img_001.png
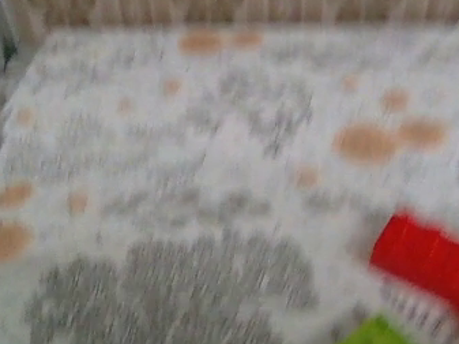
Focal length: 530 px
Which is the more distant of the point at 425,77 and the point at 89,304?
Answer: The point at 425,77
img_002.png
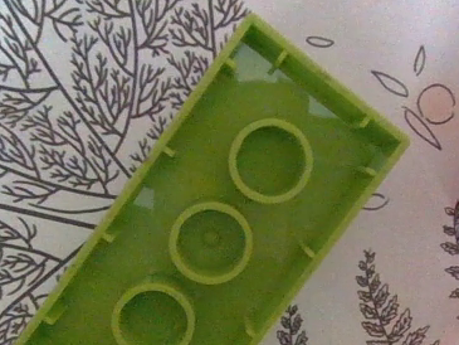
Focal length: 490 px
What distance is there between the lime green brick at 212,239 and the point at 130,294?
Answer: 16 mm
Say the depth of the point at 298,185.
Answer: 77 mm
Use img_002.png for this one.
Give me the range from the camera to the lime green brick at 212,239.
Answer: 82 mm
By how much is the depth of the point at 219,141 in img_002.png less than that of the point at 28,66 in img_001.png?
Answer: 392 mm
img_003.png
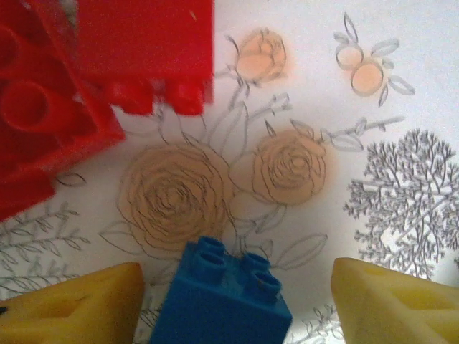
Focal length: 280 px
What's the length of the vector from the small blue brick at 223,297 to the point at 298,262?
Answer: 42 mm
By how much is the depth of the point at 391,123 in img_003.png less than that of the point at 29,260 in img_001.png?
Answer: 208 mm
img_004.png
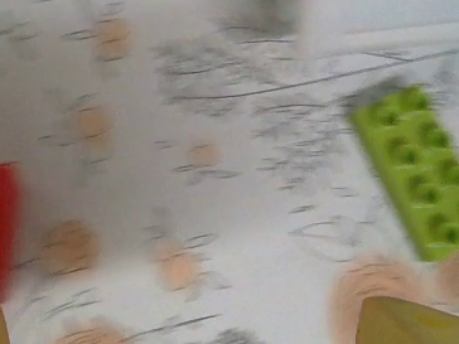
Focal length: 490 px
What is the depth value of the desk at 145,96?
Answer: 179 mm
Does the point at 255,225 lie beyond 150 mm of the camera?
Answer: Yes
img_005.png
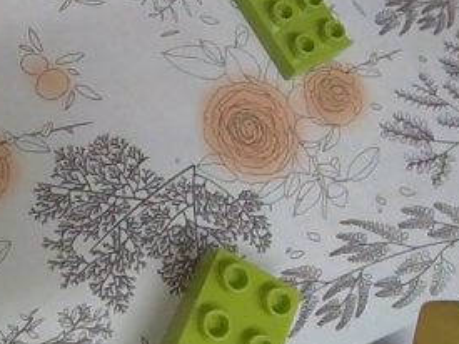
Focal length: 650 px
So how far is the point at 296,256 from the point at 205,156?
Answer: 49 mm
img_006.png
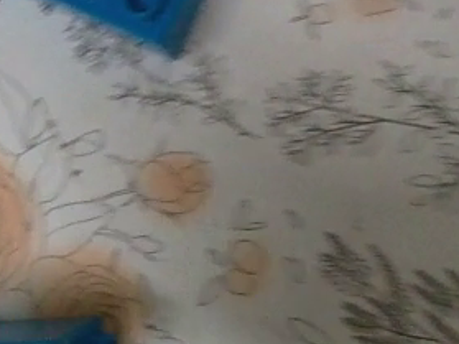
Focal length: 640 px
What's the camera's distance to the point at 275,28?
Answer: 165 mm
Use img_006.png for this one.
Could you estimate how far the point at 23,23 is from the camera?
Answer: 173 mm
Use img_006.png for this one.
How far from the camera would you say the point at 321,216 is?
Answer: 161 mm
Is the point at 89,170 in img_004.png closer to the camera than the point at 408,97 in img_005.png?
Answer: Yes
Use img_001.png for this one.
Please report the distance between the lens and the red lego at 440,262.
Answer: 272 mm
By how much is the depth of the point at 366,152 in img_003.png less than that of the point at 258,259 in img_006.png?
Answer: 62 mm
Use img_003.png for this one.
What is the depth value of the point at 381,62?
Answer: 100 mm
